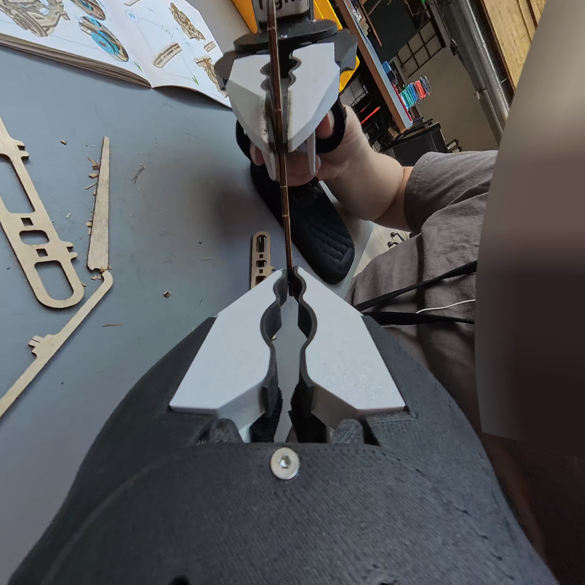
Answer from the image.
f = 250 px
For the spot at pixel 152,420 and the spot at pixel 391,290, whose distance to the camera is larger?
=> spot at pixel 391,290
Estimate how far from the lens the spot at pixel 454,283 is. Give it in inches.
=> 9.6
Estimate the true distance between the spot at pixel 59,312 and the spot at pixel 391,290. Give it in inches.
=> 11.2
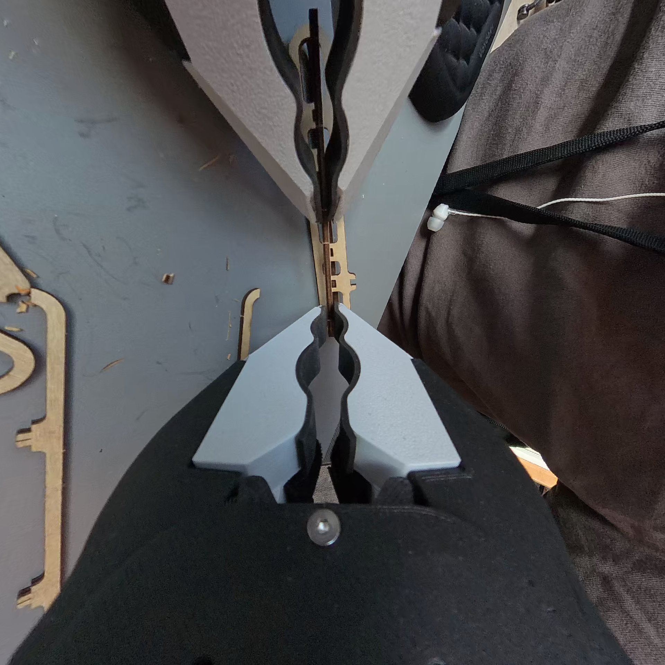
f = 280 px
For the spot at pixel 133,78 and the spot at pixel 556,76, whose distance to the camera is larger?
=> spot at pixel 556,76
Estimate how far from the lens the spot at pixel 244,181 is. Give it in inches.
=> 4.4
Estimate the true distance between the spot at pixel 133,78 and the spot at pixel 556,76. Give it in inches.
=> 9.4
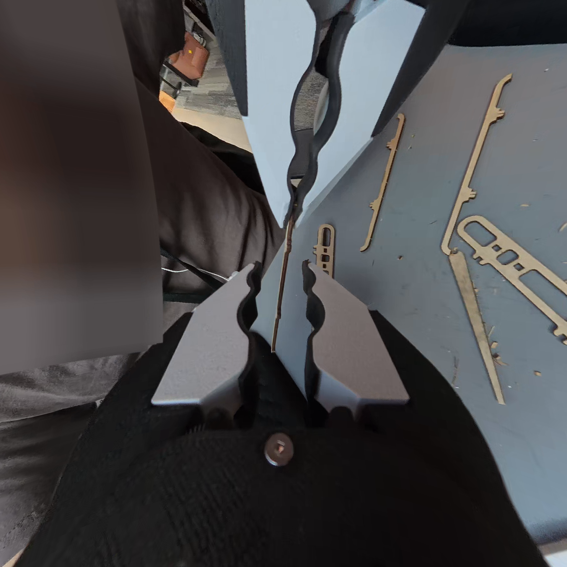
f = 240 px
For the spot at pixel 505,437 and the spot at pixel 244,497, whose distance to the camera is larger?
=> spot at pixel 505,437
Estimate how far from the lens the spot at pixel 390,147 is. Give it in inches.
=> 8.6
Estimate the true distance between the spot at pixel 402,342 and the spot at pixel 505,437. Give it in inches.
=> 4.9
